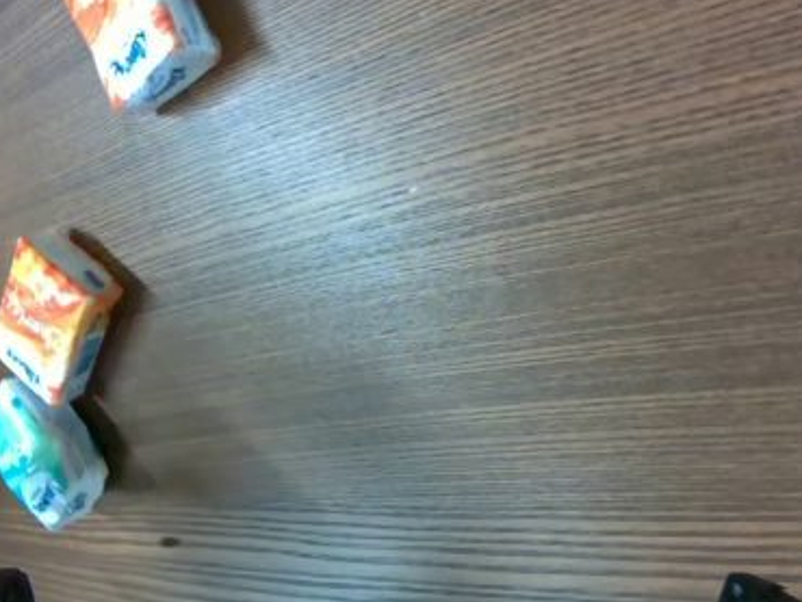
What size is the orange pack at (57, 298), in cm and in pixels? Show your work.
Real size ≈ 7.4 cm
Edges: (25, 382), (77, 247)
Apparent size = √((77 - 25)² + (382 - 247)²) = 145 px
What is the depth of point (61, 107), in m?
0.34
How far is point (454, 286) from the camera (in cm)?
26.4
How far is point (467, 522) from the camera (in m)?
0.28
